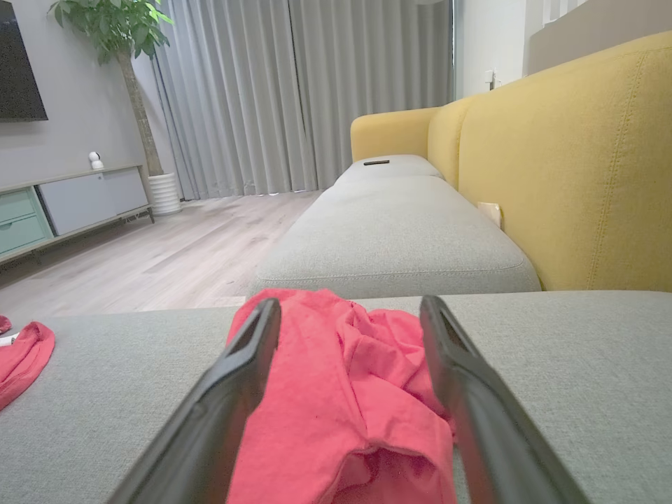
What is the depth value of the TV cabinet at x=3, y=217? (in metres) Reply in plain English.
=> Somewhere near 1.87 m.
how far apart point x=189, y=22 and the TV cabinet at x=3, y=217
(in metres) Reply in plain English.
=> About 2.68 m apart.
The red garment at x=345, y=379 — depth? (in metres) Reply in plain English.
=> Maybe 0.21 m.
